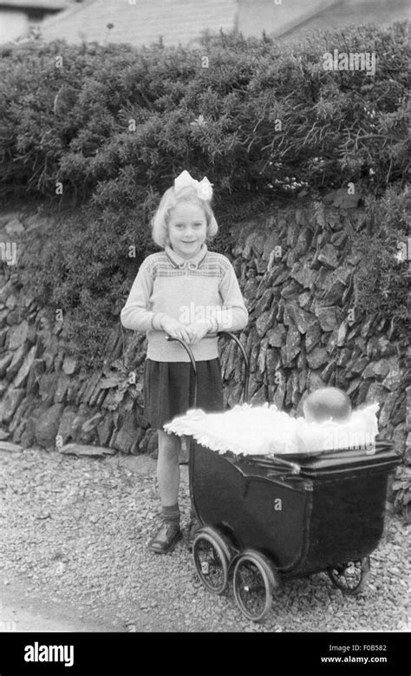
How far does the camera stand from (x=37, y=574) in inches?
152

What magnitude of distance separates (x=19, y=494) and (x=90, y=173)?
2.41 metres

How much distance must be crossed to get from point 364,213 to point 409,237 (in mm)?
552

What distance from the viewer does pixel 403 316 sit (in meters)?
4.12

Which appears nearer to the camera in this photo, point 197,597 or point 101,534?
point 197,597

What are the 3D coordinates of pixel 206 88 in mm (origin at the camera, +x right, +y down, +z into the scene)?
(9, -1733, 5195)

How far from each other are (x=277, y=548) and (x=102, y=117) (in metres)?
3.72

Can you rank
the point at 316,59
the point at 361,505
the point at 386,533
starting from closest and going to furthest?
1. the point at 361,505
2. the point at 386,533
3. the point at 316,59

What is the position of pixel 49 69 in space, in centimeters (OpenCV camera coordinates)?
(-125, -216, 603)

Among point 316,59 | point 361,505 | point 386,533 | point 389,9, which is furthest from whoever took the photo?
point 389,9

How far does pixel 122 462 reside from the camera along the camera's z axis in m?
5.20

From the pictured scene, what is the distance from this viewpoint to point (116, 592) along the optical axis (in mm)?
3617

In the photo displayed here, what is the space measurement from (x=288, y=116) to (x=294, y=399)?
181cm

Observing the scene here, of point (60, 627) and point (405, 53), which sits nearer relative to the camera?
point (60, 627)

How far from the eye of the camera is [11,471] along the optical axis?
5207 mm

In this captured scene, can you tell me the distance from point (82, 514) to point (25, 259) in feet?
7.79

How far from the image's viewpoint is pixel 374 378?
4.24 m

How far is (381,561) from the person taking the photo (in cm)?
377

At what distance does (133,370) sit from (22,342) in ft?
3.75

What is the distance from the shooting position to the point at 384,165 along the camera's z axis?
4637mm

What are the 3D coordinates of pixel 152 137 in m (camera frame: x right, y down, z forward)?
(-0.37, -1.38, 5.18)

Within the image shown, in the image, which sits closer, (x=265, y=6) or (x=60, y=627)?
(x=60, y=627)

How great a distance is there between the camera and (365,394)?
427 centimetres
